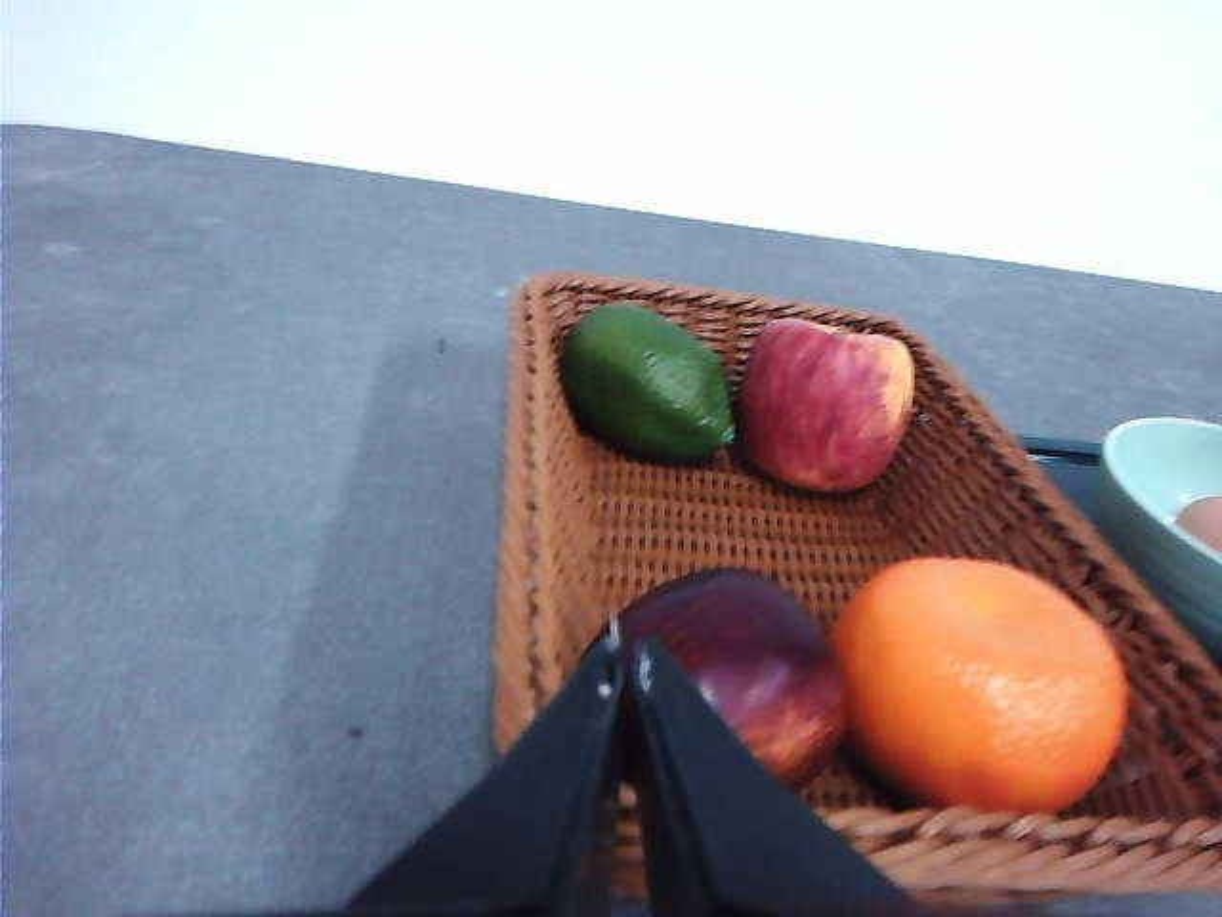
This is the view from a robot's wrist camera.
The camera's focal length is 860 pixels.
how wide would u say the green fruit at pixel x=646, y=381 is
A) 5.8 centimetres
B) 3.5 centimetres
A) 5.8 centimetres
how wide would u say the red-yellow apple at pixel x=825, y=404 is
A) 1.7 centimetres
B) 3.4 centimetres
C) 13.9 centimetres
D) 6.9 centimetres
D) 6.9 centimetres
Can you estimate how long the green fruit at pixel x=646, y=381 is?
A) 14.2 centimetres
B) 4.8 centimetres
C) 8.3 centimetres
C) 8.3 centimetres
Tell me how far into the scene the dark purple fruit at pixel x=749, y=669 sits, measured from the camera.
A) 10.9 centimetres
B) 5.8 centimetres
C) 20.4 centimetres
C) 20.4 centimetres
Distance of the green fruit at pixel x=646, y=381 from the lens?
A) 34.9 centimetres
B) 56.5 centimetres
A) 34.9 centimetres
